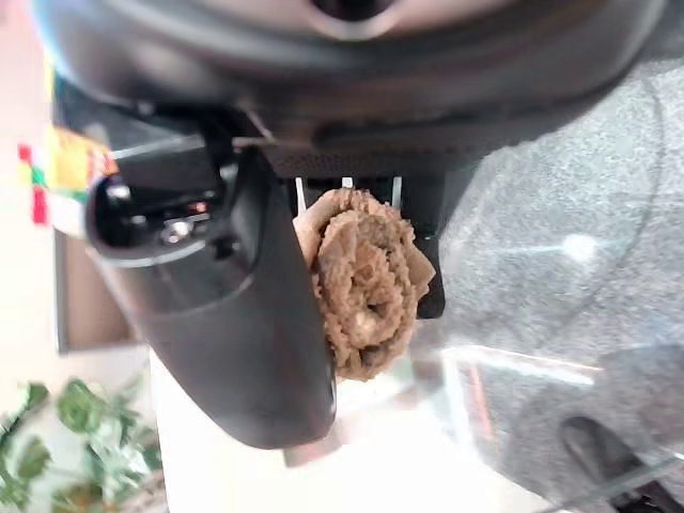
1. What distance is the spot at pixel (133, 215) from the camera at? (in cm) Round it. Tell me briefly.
From the viewpoint of this photo, the spot at pixel (133, 215) is 6 centimetres away.
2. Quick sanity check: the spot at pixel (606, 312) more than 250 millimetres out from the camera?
Yes.
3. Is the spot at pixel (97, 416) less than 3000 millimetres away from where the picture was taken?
Yes.
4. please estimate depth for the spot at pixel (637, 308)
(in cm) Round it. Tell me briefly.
The camera sees the spot at pixel (637, 308) at a depth of 46 centimetres.
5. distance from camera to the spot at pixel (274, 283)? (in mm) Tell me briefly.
From the lens, the spot at pixel (274, 283) is about 68 millimetres away.
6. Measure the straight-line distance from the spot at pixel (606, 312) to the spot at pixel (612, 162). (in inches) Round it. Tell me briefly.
Going straight from the spot at pixel (606, 312) to the spot at pixel (612, 162) covers 9 inches.
